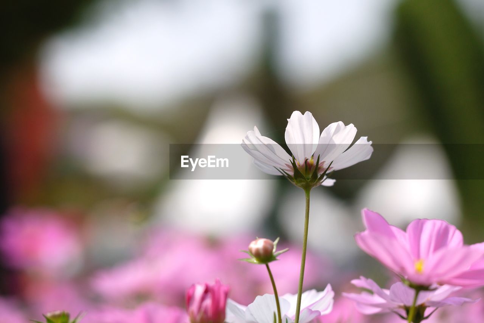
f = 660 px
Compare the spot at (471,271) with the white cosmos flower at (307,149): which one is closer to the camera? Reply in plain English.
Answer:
In this photo, of the spot at (471,271) and the white cosmos flower at (307,149), the one closer to the camera is the spot at (471,271).
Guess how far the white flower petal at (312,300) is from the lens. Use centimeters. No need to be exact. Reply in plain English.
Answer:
In this image, the depth of the white flower petal at (312,300) is roughly 34 centimeters.
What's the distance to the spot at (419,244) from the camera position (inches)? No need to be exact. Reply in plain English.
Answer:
From the viewpoint of this photo, the spot at (419,244) is 12 inches away.
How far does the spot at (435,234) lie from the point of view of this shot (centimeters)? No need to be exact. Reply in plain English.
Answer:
From where the picture was taken, the spot at (435,234) is about 31 centimeters away.
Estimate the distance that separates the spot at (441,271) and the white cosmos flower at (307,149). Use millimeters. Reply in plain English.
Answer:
distance from the spot at (441,271) to the white cosmos flower at (307,149) is roughly 90 millimeters
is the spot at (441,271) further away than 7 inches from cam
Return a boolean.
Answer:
true
